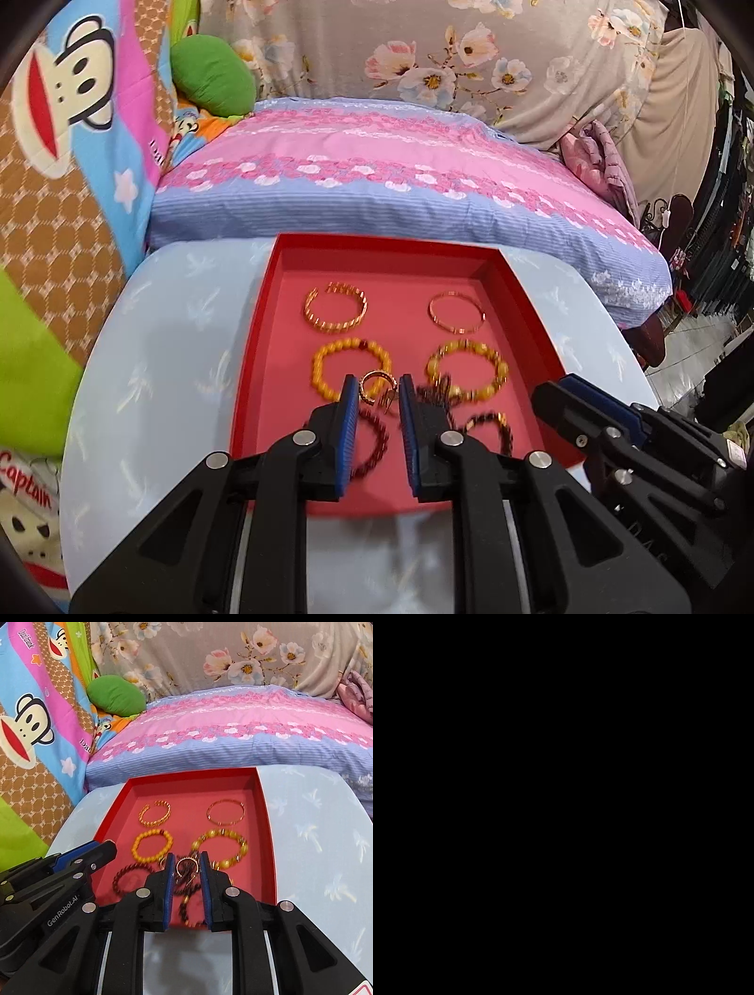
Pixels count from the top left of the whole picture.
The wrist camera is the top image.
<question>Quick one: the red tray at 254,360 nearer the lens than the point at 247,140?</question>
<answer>yes</answer>
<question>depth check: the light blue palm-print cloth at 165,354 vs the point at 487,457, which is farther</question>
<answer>the light blue palm-print cloth at 165,354</answer>
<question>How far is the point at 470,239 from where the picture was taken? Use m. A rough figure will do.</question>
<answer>0.43 meters</answer>
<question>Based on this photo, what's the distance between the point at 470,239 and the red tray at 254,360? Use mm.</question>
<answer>361 millimeters</answer>
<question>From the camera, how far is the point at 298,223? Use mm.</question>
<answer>375 millimeters</answer>
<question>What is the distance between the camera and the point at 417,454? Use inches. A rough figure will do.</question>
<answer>3 inches</answer>
